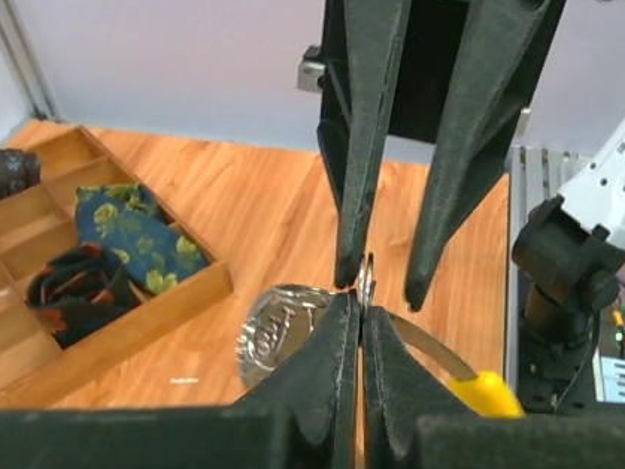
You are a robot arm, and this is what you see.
Looking at this photo, would you say point (136, 335) is nearer to the camera than point (539, 197)? yes
Looking at this photo, would you say point (501, 318) is nearer to the camera than point (305, 215)? yes
Give the depth of point (621, 296) relative to the camera. Use inches. Leave out the unit. 23.2
Does point (67, 294) sit beyond the 9 inches mark from the camera? yes
Report the depth value at point (163, 296). Use inches. Leave out the unit. 22.5
dist point (163, 296) to point (136, 335), in inches? Leave out the unit. 1.8
